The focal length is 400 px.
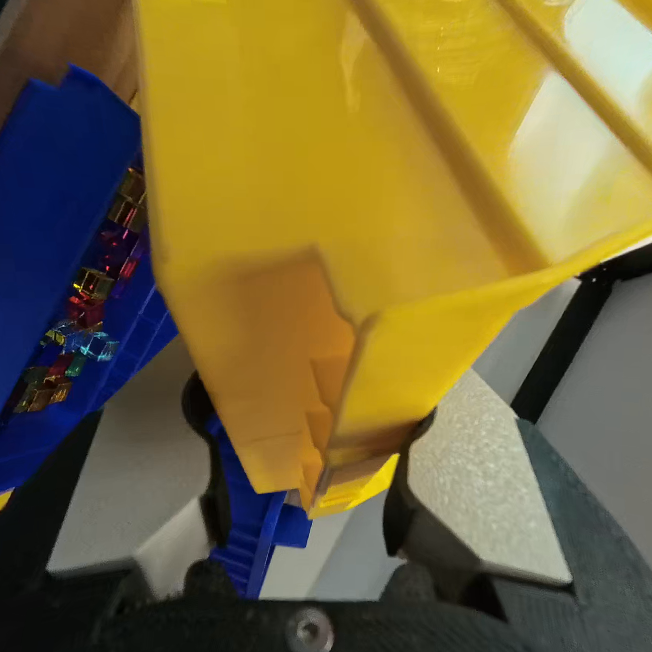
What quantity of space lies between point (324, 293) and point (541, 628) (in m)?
0.054

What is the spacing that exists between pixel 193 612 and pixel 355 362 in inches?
1.55

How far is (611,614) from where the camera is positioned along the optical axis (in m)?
0.054

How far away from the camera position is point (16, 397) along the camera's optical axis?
36.6 centimetres

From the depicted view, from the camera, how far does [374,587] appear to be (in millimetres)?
801

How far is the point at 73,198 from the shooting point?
253 millimetres

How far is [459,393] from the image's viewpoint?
96 millimetres

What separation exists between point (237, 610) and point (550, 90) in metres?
0.087

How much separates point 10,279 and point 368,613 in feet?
0.976

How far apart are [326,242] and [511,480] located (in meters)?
0.056

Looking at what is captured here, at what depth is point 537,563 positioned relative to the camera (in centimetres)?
6.0

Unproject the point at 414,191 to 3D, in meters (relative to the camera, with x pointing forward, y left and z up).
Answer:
(0.060, -0.013, 0.019)

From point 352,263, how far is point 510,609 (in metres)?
0.053

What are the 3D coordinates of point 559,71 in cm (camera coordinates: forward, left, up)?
(6.8, -3.6, 3.9)

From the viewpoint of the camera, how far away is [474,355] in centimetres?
6.7

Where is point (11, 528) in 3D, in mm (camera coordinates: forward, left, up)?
(61, 52, -34)

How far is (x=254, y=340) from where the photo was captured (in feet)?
0.222

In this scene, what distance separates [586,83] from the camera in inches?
2.60
